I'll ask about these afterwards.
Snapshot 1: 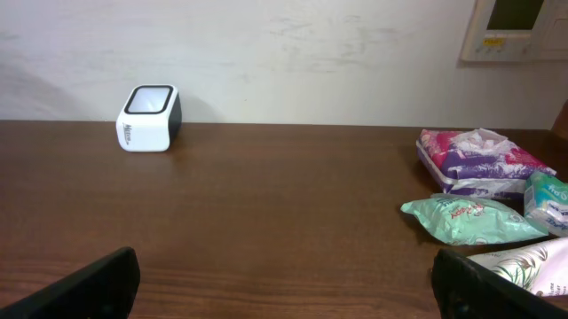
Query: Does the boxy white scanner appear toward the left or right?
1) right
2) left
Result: 2) left
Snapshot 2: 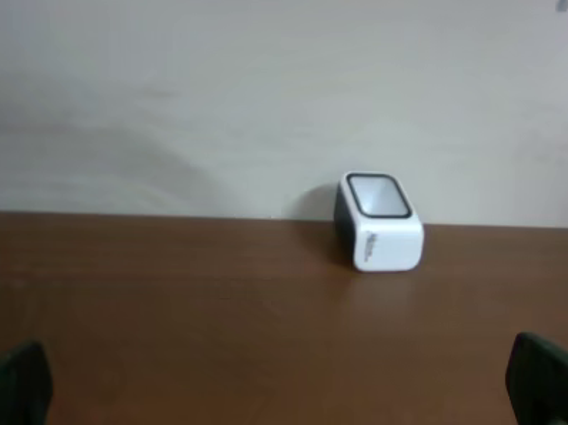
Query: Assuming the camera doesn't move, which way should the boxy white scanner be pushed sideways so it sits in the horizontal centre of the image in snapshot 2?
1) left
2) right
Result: 1) left
